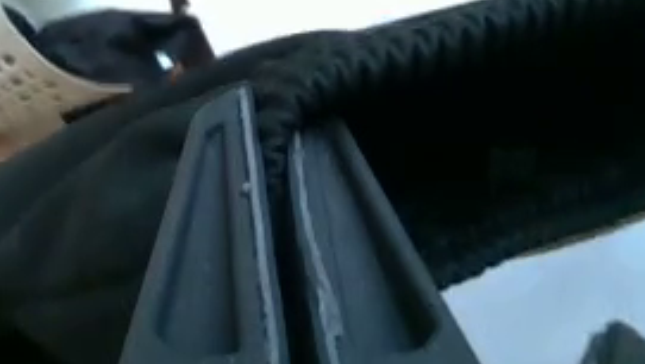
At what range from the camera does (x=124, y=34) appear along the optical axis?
3.867ft

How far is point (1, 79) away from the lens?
106.0 cm

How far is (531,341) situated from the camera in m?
1.54

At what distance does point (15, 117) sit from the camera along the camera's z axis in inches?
45.19

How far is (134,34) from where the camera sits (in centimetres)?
117.7

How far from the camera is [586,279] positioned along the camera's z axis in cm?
145.5

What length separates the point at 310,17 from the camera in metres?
1.61

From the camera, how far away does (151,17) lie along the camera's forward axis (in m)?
1.19
